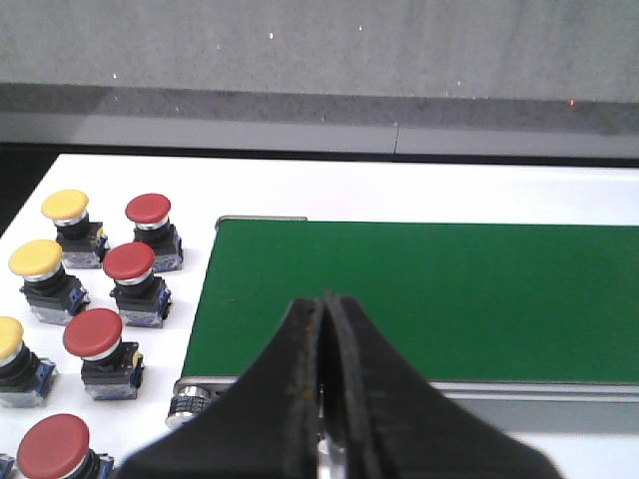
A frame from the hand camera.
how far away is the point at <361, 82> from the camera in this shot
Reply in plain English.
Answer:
The point at <361, 82> appears at a camera distance of 57.3 centimetres.
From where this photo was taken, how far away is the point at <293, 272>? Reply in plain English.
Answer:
The point at <293, 272> is at a depth of 38.7 centimetres.
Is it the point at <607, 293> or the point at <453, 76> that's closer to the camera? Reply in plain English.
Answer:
From the camera's viewpoint, the closer of the point at <607, 293> and the point at <453, 76> is the point at <607, 293>.
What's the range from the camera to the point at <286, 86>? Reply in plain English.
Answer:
The point at <286, 86> is at a depth of 57.0 centimetres.
